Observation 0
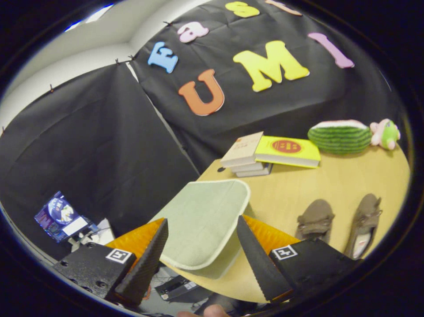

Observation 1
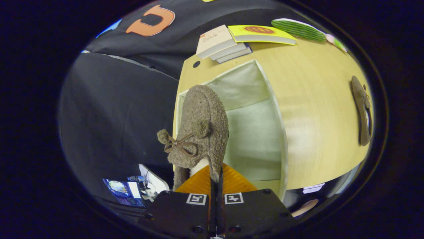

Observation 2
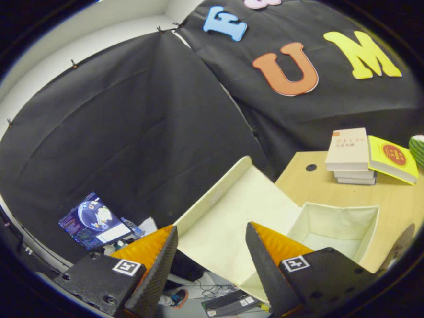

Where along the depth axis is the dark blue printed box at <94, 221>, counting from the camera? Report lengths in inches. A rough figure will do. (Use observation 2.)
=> 22
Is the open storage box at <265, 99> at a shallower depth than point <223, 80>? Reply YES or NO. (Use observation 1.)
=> NO
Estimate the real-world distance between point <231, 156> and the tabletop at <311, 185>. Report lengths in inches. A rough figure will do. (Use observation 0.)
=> 14
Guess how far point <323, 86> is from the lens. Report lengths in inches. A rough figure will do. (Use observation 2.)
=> 20
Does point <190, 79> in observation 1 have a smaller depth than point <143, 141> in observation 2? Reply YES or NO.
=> YES
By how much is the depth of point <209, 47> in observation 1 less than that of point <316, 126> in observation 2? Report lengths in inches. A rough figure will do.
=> 15
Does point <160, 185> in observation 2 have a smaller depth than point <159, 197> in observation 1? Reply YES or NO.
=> NO
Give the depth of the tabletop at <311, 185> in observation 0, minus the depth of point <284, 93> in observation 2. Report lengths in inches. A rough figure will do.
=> -13
